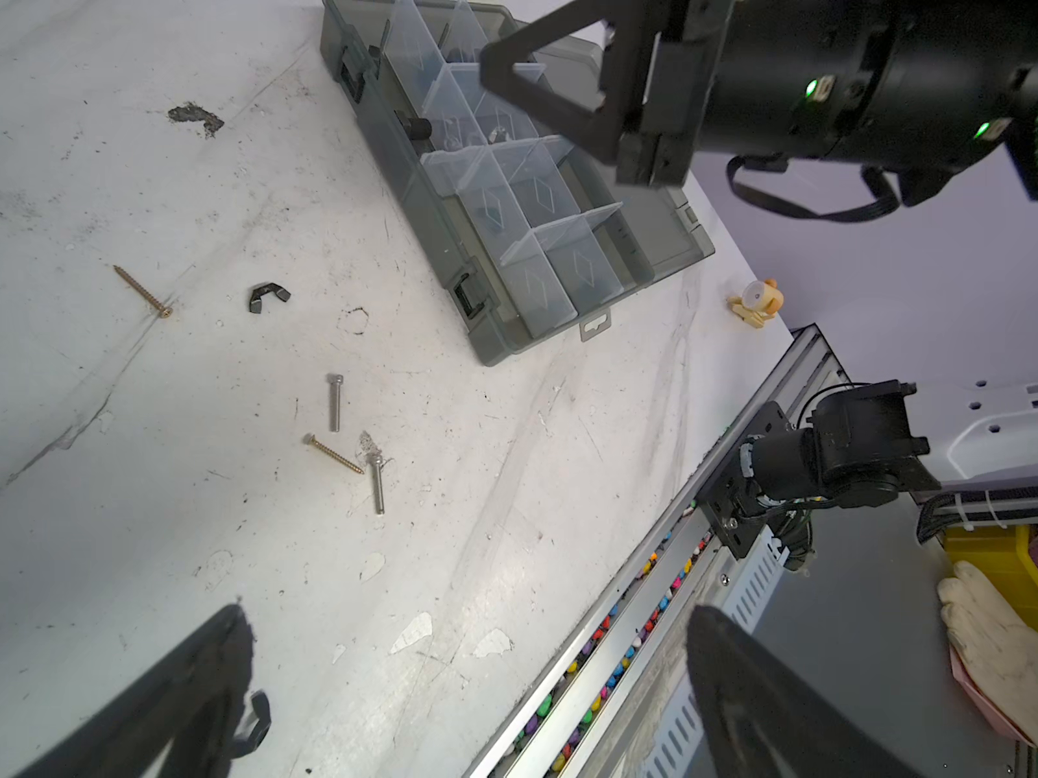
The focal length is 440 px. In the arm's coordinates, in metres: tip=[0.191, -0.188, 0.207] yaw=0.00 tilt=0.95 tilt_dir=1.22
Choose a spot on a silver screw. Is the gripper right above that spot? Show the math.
Silver screw: pixel (377, 485)
Spot straight below the gripper: (323, 602)
Error right in the picture ~ 0.025 m
Error up in the picture ~ 0.065 m
Picture right, in the arm's axes = (cos(yaw), sin(yaw)) = (cos(0.00), sin(0.00)) = (1.000, 0.000)
Picture up, in the arm's axes = (-sin(yaw), cos(yaw)) = (0.000, 1.000)
Move = error right * picture right + error up * picture up = 0.025 * (1.000, 0.000) + 0.065 * (0.000, 1.000) = (0.025, 0.065) m
Target = tip + move = (0.191, -0.188) + (0.025, 0.065) = (0.216, -0.123) m
Length of the move = sqrt(0.025**2 + 0.065**2) = 0.070 m
Lined up (within 0.02 m)? 0.070 >= 0.02, so no
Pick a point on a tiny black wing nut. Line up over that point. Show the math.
Tiny black wing nut: pixel (254, 723)
Spot straight below the gripper: (323, 602)
Error right in the picture ~ -0.028 m
Error up in the picture ~ -0.052 m
Picture right, in the arm's axes = (cos(yaw), sin(yaw)) = (cos(0.00), sin(0.00)) = (1.000, 0.000)
Picture up, in the arm's axes = (-sin(yaw), cos(yaw)) = (0.000, 1.000)
Move = error right * picture right + error up * picture up = -0.028 * (1.000, 0.000) + (-0.052) * (0.000, 1.000) = (-0.028, -0.052) m
Target = tip + move = (0.191, -0.188) + (-0.028, -0.052) = (0.163, -0.240) m
Length of the move = sqrt((-0.028)**2 + (-0.052)**2) = 0.059 m
Already lined up (within 0.02 m)? 0.059 >= 0.02, so no
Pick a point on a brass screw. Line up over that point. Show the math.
Brass screw: pixel (332, 453)
Spot straight below the gripper: (323, 602)
Error right in the picture ~ -0.006 m (measured parallel to the ground, though from here the point appears right of the landing spot)
Error up in the picture ~ 0.080 m
Picture right, in the arm's axes = (cos(yaw), sin(yaw)) = (cos(0.00), sin(0.00)) = (1.000, 0.000)
Picture up, in the arm's axes = (-sin(yaw), cos(yaw)) = (0.000, 1.000)
Move = error right * picture right + error up * picture up = -0.006 * (1.000, 0.000) + 0.080 * (0.000, 1.000) = (-0.006, 0.080) m
Target = tip + move = (0.191, -0.188) + (-0.006, 0.080) = (0.185, -0.108) m
Length of the move = sqrt((-0.006)**2 + 0.080**2) = 0.080 m
Already lined up (within 0.02 m)? 0.080 >= 0.02, so no
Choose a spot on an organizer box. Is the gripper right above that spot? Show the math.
Organizer box: pixel (436, 222)
Spot straight below the gripper: (323, 602)
Error right in the picture ~ 0.043 m
Error up in the picture ~ 0.240 m
Picture right, in the arm's axes = (cos(yaw), sin(yaw)) = (cos(0.00), sin(0.00)) = (1.000, 0.000)
Picture up, in the arm's axes = (-sin(yaw), cos(yaw)) = (0.000, 1.000)
Move = error right * picture right + error up * picture up = 0.043 * (1.000, 0.000) + 0.240 * (0.000, 1.000) = (0.043, 0.240) m
Target = tip + move = (0.191, -0.188) + (0.043, 0.240) = (0.234, 0.052) m
Length of the move = sqrt(0.043**2 + 0.240**2) = 0.244 m
Lined up (within 0.02 m)? 0.244 >= 0.02, so no
